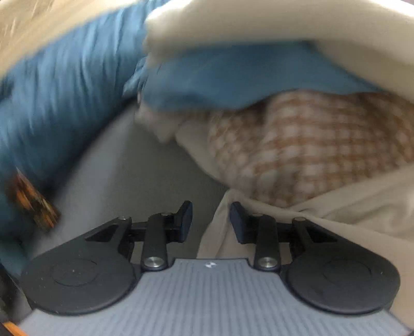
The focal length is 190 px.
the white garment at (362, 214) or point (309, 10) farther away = the white garment at (362, 214)
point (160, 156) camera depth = 28.0 centimeters
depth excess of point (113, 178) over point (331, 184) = 20.0 centimeters
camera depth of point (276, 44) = 11.1 centimeters
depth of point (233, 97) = 14.2 centimeters
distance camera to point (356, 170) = 10.6 centimeters
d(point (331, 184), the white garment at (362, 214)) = 3.3 centimeters
